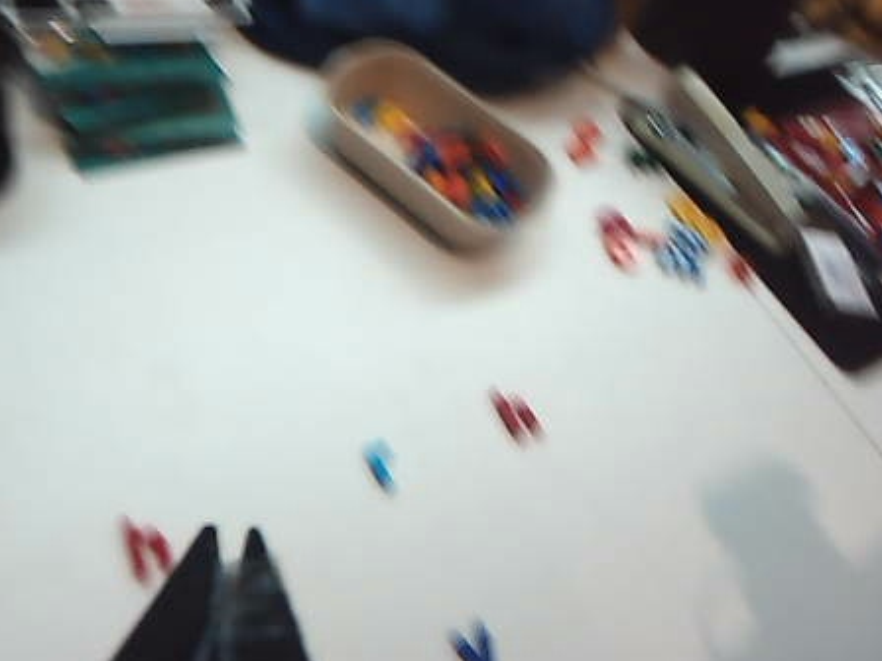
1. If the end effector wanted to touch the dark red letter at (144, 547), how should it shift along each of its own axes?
The TCP reaches the dark red letter at (144, 547) after a tool-frame translation of 8.6 centimeters left, 31.7 centimeters down and 26.7 centimeters forward.
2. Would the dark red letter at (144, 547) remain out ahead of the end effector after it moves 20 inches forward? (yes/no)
No
